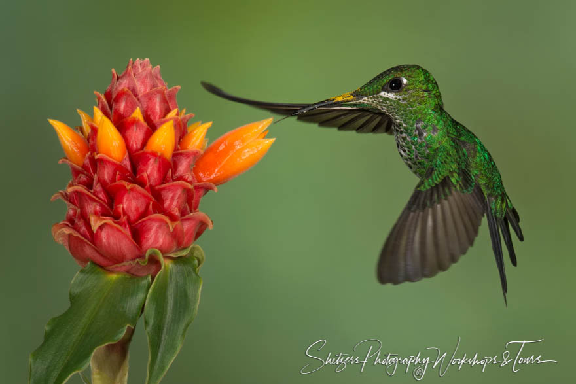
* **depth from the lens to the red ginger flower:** 343 millimeters
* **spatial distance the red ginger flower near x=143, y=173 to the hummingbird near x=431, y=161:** 128 millimeters
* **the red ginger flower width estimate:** 69 millimeters
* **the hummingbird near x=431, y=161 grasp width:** 69 millimeters
